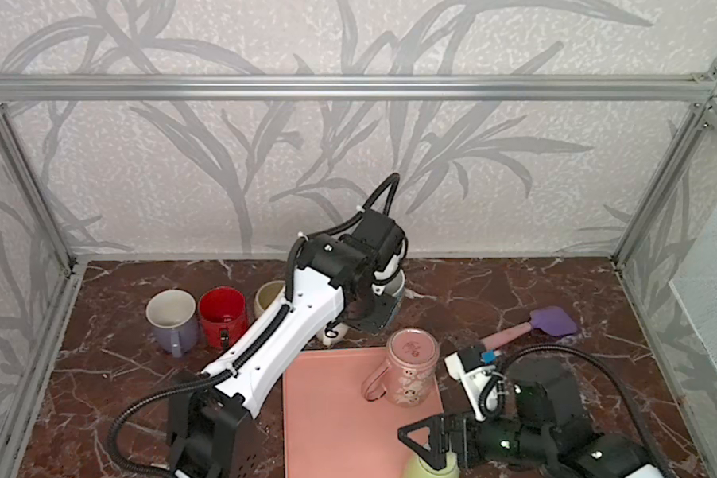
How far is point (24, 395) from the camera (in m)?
1.08
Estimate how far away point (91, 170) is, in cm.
111.3
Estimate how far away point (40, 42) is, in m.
0.93
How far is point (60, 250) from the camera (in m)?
1.24
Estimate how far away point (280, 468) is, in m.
0.93
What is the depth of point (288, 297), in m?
0.66
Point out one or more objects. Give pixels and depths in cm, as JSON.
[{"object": "lavender purple mug", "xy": [172, 312], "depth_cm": 106.1}, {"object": "purple pink spatula", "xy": [554, 320], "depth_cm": 114.0}]
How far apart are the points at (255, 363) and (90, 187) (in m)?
0.71
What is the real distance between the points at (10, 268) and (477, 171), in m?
0.90
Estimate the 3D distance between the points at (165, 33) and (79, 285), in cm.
54.4
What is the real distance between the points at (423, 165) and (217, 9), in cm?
45.8
